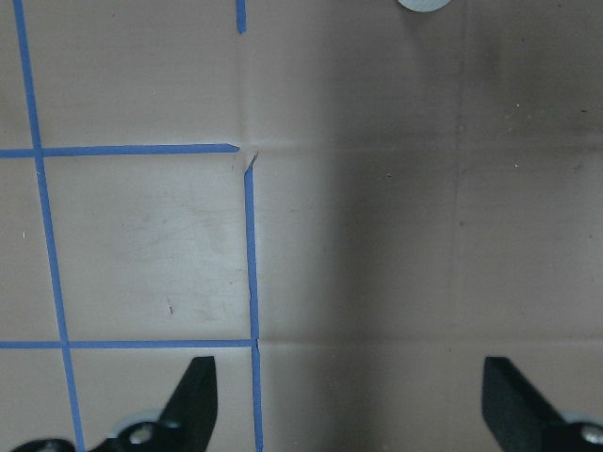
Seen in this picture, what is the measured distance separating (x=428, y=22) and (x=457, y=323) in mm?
348

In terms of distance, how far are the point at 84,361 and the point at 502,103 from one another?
58.9cm

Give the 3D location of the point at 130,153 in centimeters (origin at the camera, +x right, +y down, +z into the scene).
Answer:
(-19.9, -8.6, 50.1)

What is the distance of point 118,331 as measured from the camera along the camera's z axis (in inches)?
21.47

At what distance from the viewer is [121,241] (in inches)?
20.56

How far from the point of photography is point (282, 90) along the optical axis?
1.588 ft

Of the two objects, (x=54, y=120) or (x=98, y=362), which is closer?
(x=54, y=120)

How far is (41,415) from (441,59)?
2.166 feet

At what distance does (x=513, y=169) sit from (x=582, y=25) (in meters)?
0.164

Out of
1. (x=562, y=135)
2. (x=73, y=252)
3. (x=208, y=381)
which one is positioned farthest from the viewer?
(x=73, y=252)

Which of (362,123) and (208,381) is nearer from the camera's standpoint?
(208,381)

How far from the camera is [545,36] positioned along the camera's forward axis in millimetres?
466

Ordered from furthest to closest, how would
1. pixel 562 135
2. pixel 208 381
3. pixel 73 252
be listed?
pixel 73 252, pixel 562 135, pixel 208 381

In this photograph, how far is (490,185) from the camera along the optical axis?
49.9 cm

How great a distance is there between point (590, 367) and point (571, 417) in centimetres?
7.1

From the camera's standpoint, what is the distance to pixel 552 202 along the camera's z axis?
0.502m

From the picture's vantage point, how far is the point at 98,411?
568 mm

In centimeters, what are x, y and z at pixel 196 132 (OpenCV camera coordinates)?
(-12.2, -10.8, 49.5)

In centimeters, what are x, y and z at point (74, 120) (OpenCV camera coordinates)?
(-26.0, -12.2, 49.5)

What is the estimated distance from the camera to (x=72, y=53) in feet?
1.577

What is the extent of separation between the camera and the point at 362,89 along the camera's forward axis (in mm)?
482

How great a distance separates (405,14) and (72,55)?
366 mm
